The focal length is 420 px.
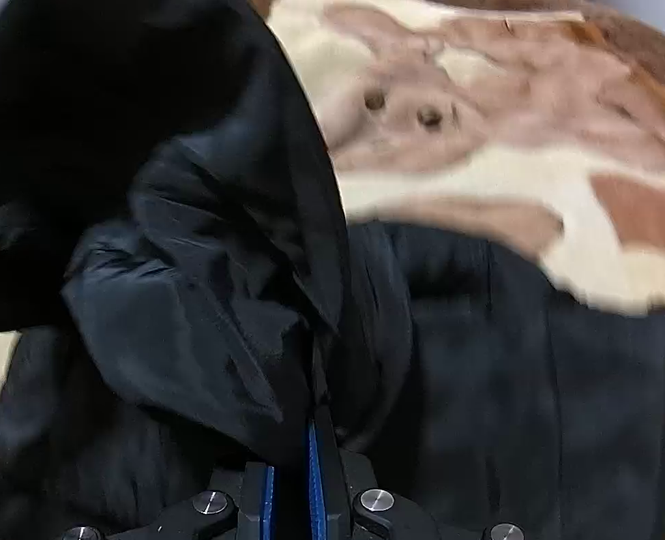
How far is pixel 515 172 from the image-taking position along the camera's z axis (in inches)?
15.28

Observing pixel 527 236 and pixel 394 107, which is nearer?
pixel 527 236

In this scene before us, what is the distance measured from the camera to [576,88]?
19.32 inches

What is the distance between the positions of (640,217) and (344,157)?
33.9 cm

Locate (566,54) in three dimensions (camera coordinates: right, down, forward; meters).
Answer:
(0.399, -0.369, 0.560)

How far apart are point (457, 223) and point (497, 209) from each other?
4.3 cm

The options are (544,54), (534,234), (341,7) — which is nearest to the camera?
(534,234)

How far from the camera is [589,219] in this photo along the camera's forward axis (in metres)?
0.314

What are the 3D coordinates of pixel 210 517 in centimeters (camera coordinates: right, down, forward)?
(-2.4, 4.9, 7.1)

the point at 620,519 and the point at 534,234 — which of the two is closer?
the point at 620,519

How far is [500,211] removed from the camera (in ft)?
1.157

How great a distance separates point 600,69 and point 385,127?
37.9 cm

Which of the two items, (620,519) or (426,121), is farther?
(426,121)

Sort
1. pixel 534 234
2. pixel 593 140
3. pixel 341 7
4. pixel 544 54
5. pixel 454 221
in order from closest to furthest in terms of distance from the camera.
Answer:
pixel 534 234
pixel 454 221
pixel 593 140
pixel 544 54
pixel 341 7

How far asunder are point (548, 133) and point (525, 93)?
120mm

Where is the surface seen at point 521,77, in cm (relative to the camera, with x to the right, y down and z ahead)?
(28.7, -29.2, 53.7)

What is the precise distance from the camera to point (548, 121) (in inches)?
17.59

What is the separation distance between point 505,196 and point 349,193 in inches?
6.37

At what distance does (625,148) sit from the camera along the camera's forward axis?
14.62 inches

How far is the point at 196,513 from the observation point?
7.2cm

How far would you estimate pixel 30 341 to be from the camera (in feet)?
0.995

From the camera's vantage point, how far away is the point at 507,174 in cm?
39.0

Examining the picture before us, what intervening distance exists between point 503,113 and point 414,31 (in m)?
0.299
